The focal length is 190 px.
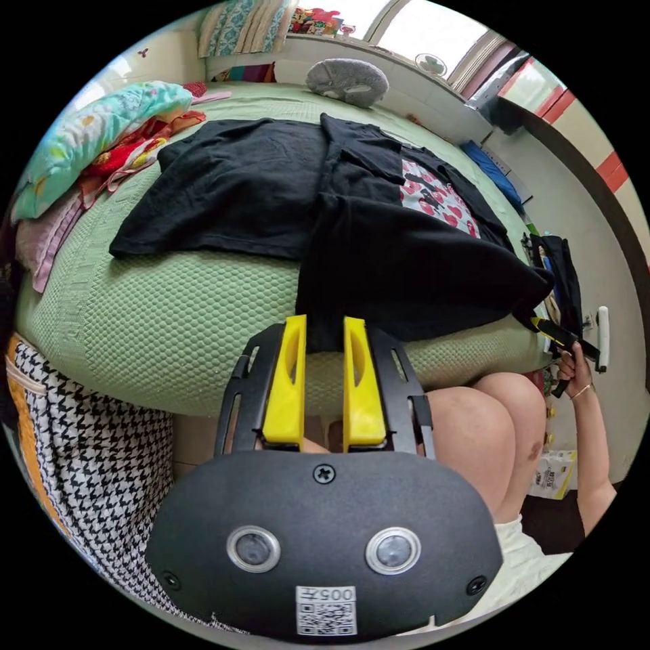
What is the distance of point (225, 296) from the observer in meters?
0.174

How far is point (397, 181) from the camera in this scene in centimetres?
28.6

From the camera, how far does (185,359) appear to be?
0.156 m

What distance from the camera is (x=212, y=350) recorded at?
16.4 centimetres

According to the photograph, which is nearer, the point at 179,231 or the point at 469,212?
the point at 179,231

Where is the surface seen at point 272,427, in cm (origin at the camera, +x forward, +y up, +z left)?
(6.5, -3.7, 2.1)

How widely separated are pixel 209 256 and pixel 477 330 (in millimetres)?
365

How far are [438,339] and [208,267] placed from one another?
28.4 cm

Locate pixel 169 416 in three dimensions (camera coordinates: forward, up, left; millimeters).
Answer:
(447, -285, 517)

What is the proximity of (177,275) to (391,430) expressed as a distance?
0.770ft

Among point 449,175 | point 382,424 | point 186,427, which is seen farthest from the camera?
point 186,427

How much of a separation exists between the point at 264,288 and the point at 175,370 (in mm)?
127

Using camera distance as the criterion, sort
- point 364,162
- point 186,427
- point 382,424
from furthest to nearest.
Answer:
point 186,427 → point 364,162 → point 382,424

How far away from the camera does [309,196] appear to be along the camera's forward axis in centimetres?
20.5

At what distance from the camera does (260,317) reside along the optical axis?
18.2 centimetres

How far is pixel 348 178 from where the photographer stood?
241 millimetres

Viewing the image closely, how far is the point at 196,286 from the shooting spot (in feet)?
0.550

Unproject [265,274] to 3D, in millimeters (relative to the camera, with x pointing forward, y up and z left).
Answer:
(192, 58, 68)

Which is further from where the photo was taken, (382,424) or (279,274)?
(279,274)

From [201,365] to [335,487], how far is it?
174 millimetres

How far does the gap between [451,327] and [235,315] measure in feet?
0.851

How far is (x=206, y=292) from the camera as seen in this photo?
0.556ft

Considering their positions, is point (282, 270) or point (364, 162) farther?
point (364, 162)
